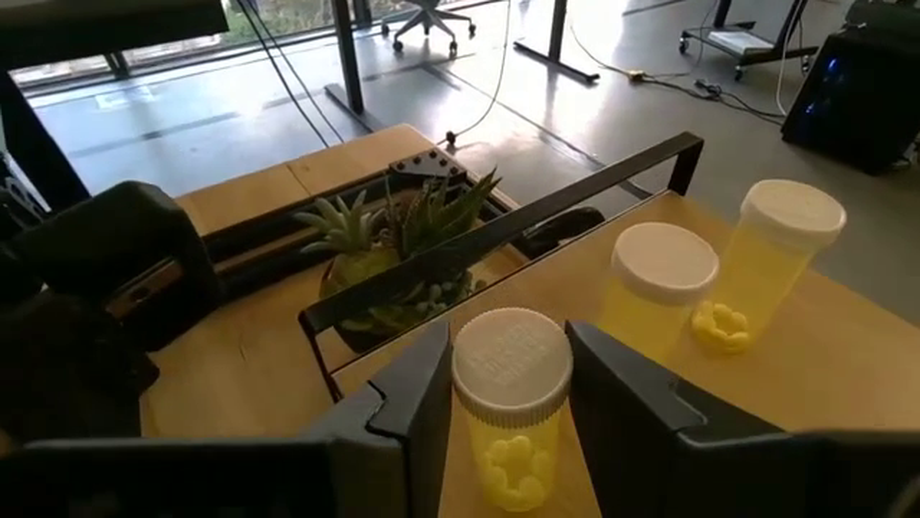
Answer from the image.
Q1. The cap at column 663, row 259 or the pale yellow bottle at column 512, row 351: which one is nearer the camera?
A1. The pale yellow bottle.

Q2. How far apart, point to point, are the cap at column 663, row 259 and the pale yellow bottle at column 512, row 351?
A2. 5.2 cm.

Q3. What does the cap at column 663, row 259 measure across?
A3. 2.6 cm.

